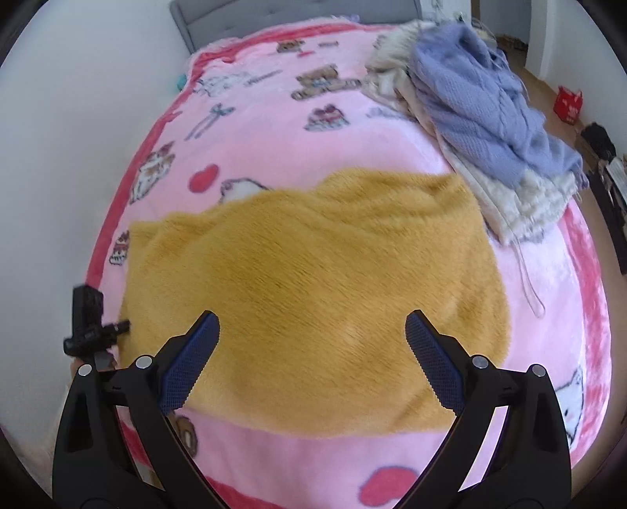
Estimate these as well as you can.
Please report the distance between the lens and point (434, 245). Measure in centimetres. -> 18.6 cm
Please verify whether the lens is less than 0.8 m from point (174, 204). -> Yes
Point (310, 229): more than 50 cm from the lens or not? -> No
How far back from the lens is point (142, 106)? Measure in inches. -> 33.1 in
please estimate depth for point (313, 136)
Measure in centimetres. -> 46.8 cm
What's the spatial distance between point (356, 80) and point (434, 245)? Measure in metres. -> 0.585 m
